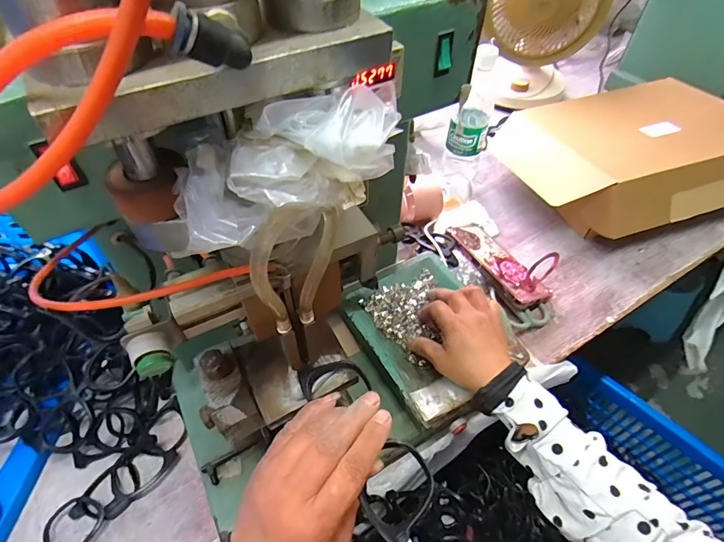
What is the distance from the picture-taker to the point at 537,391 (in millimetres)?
399

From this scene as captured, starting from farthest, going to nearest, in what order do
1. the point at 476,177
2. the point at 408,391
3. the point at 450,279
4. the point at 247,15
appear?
the point at 476,177 → the point at 450,279 → the point at 408,391 → the point at 247,15

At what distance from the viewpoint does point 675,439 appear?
823 millimetres

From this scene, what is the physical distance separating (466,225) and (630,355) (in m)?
1.06

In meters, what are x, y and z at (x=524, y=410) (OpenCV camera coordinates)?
(0.148, 0.128, 0.379)

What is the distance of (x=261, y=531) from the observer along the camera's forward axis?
9.84 inches

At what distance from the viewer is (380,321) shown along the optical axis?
50.3cm

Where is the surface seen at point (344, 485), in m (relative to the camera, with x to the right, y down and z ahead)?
(-0.010, 0.130, 0.251)

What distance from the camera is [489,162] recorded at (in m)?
0.81

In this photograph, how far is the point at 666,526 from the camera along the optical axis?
322mm

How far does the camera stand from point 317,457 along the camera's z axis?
0.841 feet

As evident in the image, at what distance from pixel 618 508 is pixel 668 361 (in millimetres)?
1287

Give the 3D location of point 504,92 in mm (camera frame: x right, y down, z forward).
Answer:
(316, -395, 919)

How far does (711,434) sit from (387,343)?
1.31 m

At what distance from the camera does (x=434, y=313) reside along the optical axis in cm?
45.5

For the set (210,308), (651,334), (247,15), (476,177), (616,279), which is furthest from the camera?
(651,334)

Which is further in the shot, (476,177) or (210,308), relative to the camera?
(476,177)

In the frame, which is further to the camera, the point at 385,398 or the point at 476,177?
the point at 476,177

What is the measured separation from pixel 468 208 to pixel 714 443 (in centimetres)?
116.2

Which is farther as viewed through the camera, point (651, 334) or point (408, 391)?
point (651, 334)

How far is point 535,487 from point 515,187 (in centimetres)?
52.1

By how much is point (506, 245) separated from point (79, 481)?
646 millimetres

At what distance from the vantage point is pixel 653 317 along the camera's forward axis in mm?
1335
